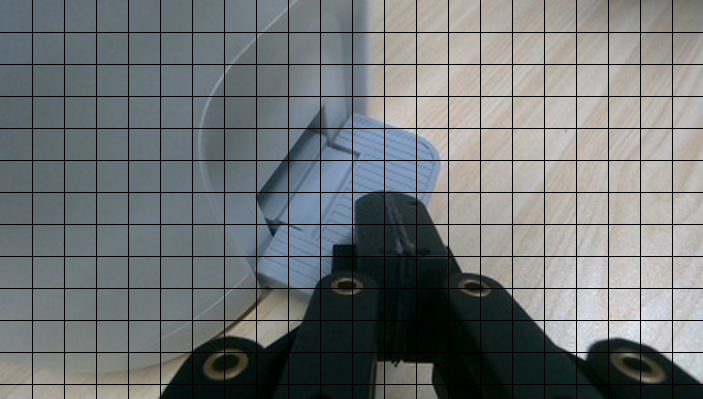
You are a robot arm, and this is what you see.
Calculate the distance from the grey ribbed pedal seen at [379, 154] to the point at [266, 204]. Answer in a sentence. The estimated distance from the point at [266, 204] to the grey ribbed pedal seen at [379, 154] is 42 mm.
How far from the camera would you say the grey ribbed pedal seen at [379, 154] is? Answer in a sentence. In camera coordinates, the grey ribbed pedal seen at [379, 154] has a depth of 134 mm.
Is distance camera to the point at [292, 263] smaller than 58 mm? no
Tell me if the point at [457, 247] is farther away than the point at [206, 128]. yes
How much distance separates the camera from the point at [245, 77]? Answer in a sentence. The distance between the lens and the point at [245, 77] is 74 mm.
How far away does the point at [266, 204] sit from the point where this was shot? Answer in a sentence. Relative to the camera, the point at [266, 204] sits at a depth of 123 mm.
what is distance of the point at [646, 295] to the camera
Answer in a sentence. The point at [646, 295] sits 112 mm from the camera.
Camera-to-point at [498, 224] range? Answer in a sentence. The photo places the point at [498, 224] at a depth of 131 mm.
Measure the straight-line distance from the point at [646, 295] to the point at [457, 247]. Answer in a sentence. The 3D distance between the point at [646, 295] and the point at [457, 247] comes to 56 mm.
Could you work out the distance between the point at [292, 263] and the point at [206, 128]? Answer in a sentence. The segment joining the point at [292, 263] and the point at [206, 128] has a length of 54 mm.
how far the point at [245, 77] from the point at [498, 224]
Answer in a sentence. Measured point to point, the point at [245, 77] and the point at [498, 224] are 96 mm apart.
